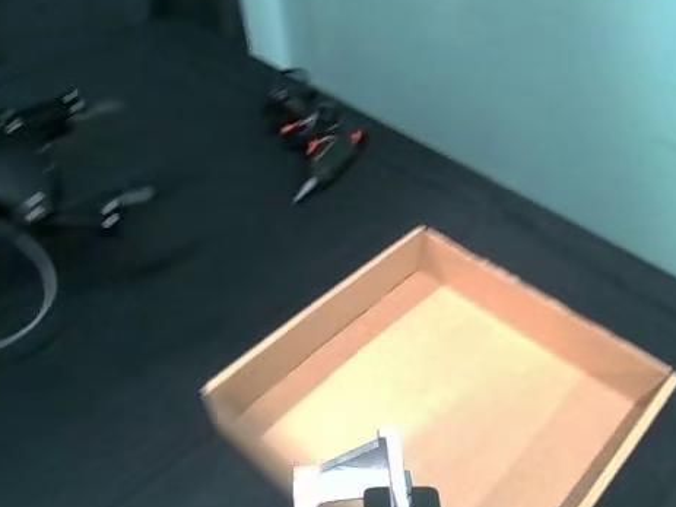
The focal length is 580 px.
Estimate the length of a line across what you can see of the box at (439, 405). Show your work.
Physical size ~ 20.2 cm
Edges: (291, 320), (598, 497)
Size in the image = sqrt((598 - 291)**2 + (497 - 320)**2) = 354 px
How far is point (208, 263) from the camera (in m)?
0.460
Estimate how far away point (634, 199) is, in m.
0.736
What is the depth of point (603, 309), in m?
0.432
